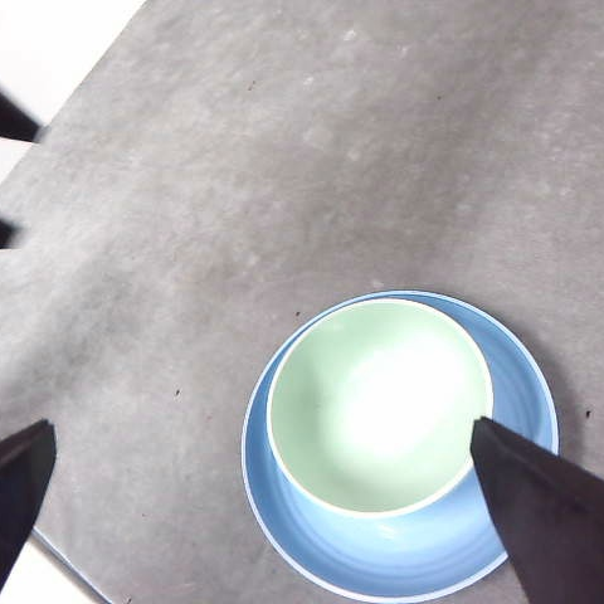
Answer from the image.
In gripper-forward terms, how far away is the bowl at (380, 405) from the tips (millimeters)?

It's 231 millimeters.

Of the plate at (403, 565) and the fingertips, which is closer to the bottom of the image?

The plate at (403, 565) is closer to the bottom edge than the fingertips.

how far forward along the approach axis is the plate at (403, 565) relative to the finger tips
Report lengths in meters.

I'd say 0.148 meters.

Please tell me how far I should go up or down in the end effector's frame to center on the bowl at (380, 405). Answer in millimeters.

You'd move 136 millimeters down.

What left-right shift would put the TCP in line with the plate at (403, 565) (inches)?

My estimate is 3.2 inches right.

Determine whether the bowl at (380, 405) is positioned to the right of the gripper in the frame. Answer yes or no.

yes

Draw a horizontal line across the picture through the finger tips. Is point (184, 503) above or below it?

Point (184, 503) appears below the finger tips in the picture.

